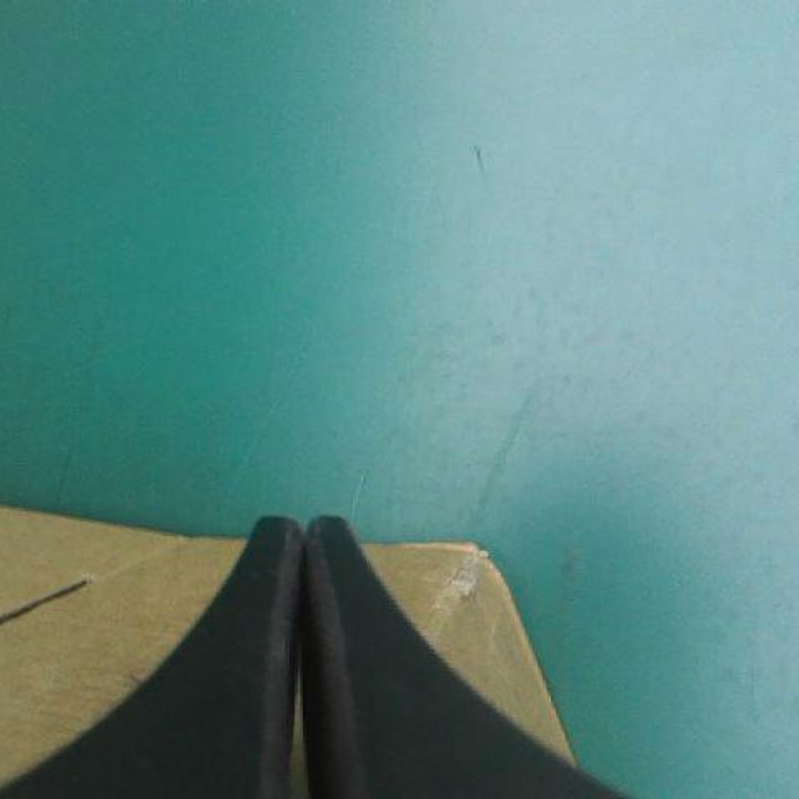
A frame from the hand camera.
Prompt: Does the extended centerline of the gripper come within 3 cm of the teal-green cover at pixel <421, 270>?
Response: No

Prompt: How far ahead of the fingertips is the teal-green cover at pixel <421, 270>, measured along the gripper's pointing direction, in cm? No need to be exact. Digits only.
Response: 18

